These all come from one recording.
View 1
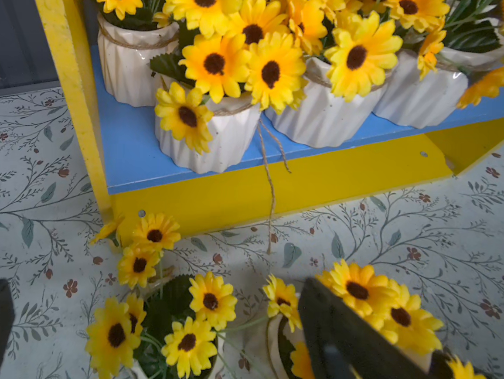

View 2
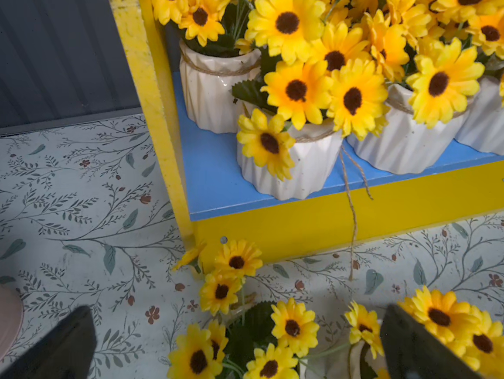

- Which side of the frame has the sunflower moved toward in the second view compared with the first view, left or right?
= right
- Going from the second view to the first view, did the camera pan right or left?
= right
